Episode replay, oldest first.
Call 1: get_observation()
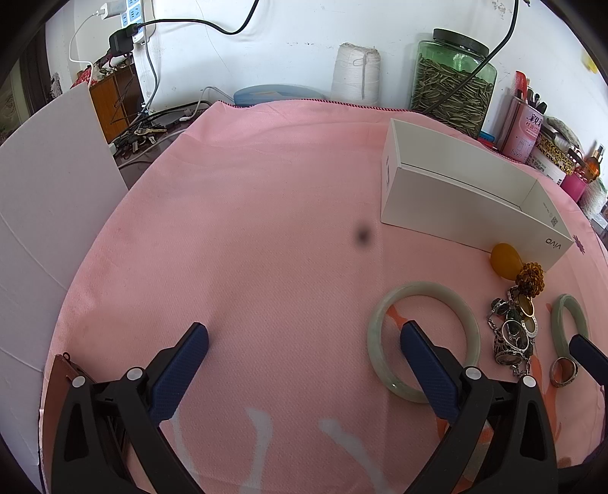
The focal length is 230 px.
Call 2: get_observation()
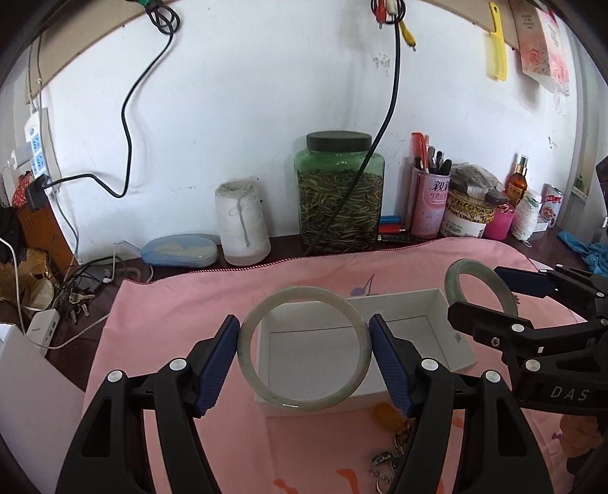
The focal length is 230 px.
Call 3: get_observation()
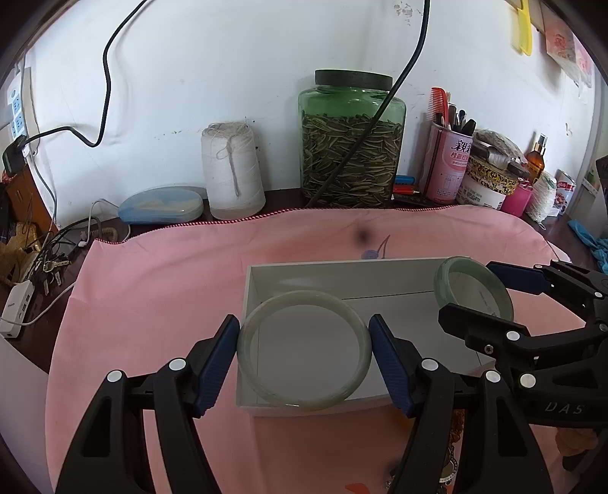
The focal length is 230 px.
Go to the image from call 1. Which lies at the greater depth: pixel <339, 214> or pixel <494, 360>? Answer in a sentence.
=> Seen from the camera, of pixel <339, 214> and pixel <494, 360> the further one is pixel <339, 214>.
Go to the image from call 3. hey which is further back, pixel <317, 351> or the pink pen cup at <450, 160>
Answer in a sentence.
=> Of pixel <317, 351> and the pink pen cup at <450, 160>, the camera is farther from the pink pen cup at <450, 160>.
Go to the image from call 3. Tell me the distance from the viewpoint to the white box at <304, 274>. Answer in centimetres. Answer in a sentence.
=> The scene depth at the white box at <304, 274> is 16.4 cm.
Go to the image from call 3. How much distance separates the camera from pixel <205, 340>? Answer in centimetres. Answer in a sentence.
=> Pixel <205, 340> has a depth from the camera of 8.9 cm.
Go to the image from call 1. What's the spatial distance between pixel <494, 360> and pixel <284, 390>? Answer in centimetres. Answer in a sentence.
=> The segment joining pixel <494, 360> and pixel <284, 390> has a length of 12.4 cm.
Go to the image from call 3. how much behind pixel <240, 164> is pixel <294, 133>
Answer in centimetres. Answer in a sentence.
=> Behind pixel <240, 164>, at a greater camera distance, sits pixel <294, 133>, by 4.2 cm.
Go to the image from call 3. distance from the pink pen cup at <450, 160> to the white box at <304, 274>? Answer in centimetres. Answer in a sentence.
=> The actual distance between the pink pen cup at <450, 160> and the white box at <304, 274> is close to 26.5 cm.
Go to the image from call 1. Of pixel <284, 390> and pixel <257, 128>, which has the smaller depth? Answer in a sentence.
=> In the comparison between pixel <284, 390> and pixel <257, 128>, the closer to the camera is pixel <284, 390>.
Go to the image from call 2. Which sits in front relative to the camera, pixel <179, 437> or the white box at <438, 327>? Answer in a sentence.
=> Of pixel <179, 437> and the white box at <438, 327>, nearest the camera position is pixel <179, 437>.
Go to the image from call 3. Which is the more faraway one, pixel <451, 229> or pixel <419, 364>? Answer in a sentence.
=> Checking pixel <451, 229> against pixel <419, 364>, the farther from the camera turns out to be pixel <451, 229>.
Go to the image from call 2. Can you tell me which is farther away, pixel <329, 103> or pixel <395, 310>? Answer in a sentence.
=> Of pixel <329, 103> and pixel <395, 310>, the one with the larger depth is pixel <329, 103>.
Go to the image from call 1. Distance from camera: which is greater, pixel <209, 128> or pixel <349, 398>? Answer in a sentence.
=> Depth comparison of pixel <209, 128> and pixel <349, 398>: the farther is pixel <209, 128>.
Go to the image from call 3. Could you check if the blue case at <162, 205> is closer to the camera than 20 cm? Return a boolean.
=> false
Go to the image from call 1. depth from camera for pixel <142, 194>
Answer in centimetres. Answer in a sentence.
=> The camera sees pixel <142, 194> at a depth of 16.4 cm.
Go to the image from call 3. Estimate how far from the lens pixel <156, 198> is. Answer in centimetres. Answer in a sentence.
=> The distance between the camera and pixel <156, 198> comes out to 28.0 cm.
